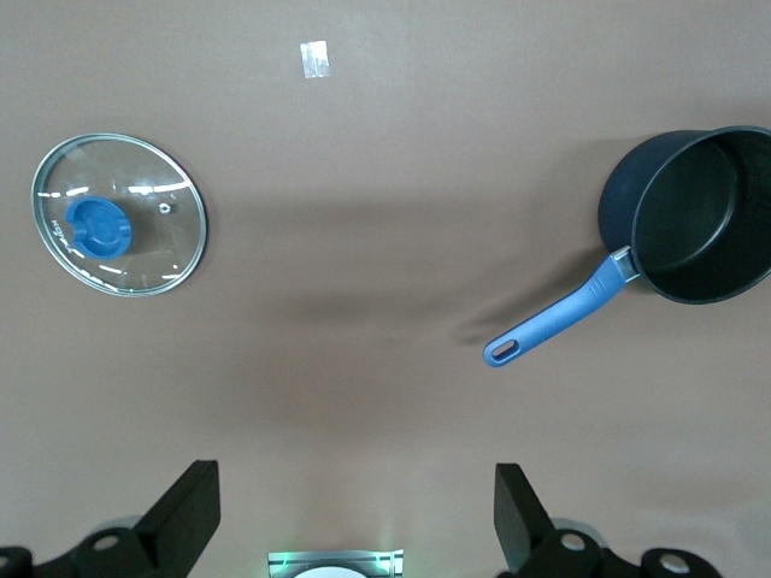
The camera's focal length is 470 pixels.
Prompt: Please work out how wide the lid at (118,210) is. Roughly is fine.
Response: 17 cm

